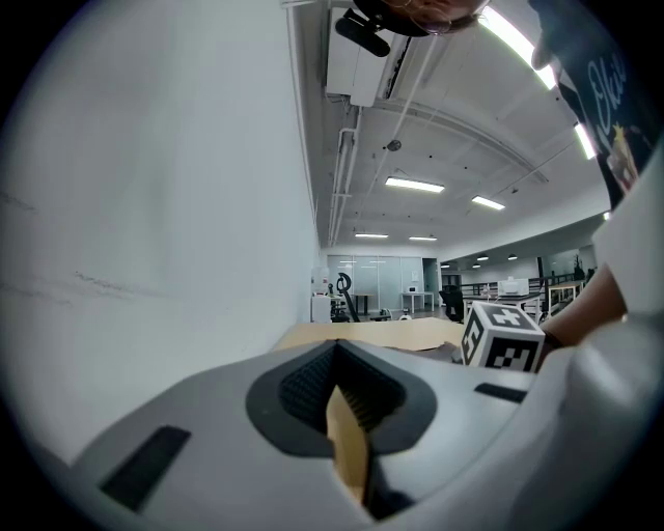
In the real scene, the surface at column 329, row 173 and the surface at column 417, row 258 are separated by 4.20 m, point to point.
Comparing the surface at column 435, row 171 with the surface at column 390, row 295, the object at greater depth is the surface at column 390, row 295.
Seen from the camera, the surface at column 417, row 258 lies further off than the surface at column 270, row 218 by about 4.66 m.
